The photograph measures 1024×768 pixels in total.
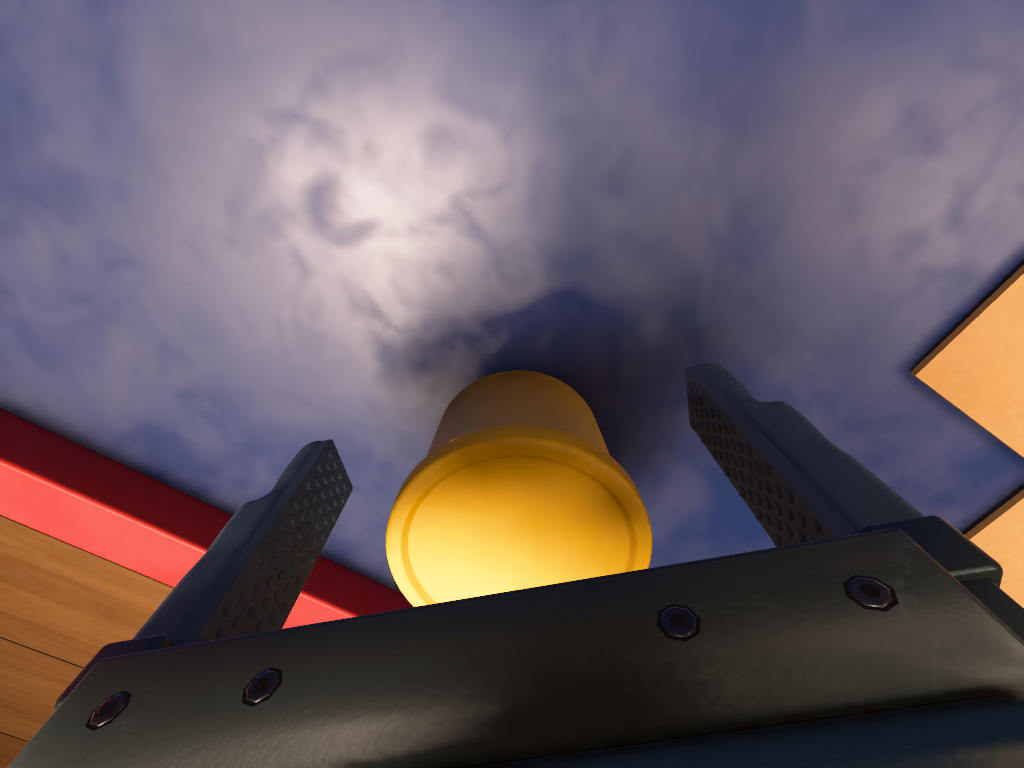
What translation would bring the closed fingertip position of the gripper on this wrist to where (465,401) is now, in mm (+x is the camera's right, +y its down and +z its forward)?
(-17, -8, 33)

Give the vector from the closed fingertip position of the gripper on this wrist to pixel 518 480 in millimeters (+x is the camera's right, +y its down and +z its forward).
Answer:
(3, 14, -10)

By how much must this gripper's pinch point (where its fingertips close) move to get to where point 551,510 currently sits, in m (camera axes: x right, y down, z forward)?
(0.013, 0.024, -0.005)

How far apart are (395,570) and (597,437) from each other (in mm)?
81

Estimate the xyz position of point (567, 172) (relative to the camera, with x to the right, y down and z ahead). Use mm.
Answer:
(20, -76, 172)

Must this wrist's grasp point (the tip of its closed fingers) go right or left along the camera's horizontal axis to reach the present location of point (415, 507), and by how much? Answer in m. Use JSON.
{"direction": "left", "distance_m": 0.029}

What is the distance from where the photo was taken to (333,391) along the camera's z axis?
206 millimetres

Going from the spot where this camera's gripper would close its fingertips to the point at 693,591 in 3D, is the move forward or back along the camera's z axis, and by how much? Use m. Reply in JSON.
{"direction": "back", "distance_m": 0.095}

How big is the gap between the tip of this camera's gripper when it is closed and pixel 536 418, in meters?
0.011

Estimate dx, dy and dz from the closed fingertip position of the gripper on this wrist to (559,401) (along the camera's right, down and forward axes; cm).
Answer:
(1.8, -0.8, 2.6)

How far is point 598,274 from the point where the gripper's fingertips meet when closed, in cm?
7.5

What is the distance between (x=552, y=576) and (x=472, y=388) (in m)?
0.078

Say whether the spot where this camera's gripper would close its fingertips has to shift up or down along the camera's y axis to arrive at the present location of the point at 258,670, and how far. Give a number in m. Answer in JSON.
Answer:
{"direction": "down", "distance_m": 0.021}

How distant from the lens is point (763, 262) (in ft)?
0.602

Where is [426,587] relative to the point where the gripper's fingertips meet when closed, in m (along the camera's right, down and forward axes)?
(-0.028, 0.053, 0.007)

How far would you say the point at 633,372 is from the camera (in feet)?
0.662

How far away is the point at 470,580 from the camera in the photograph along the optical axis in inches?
6.22

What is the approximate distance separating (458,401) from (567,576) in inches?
3.03

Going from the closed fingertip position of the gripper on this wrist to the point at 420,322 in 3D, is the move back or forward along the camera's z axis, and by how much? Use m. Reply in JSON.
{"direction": "forward", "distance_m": 0.042}

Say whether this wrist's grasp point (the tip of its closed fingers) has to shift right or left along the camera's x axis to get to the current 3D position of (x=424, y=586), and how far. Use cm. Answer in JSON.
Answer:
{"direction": "left", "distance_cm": 2.8}
